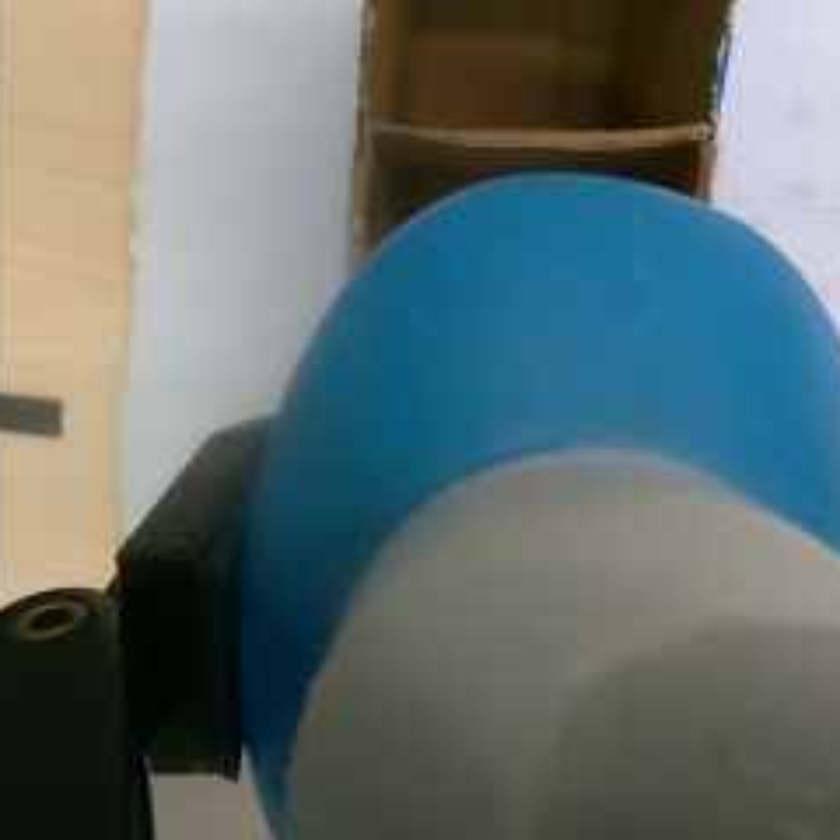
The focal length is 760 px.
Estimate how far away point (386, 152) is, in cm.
22.7
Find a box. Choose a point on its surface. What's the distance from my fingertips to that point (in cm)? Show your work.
Where the fingertips would meet: pixel (489, 471), depth ≈ 11.4 cm
Box: pixel (512, 85), depth ≈ 35.7 cm
Ahead = object depth − fingertip depth = 35.7 − 11.4 = 24.3 cm
Right of the fingertips ≈ 3.2 cm
Down from the fingertips ≈ -16.5 cm
Straight-line distance = √(ahead² + right² + down²) = √(24.3² + 3.2² + (-16.5)²) = 29.5 cm
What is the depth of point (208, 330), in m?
0.398
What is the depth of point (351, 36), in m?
0.366
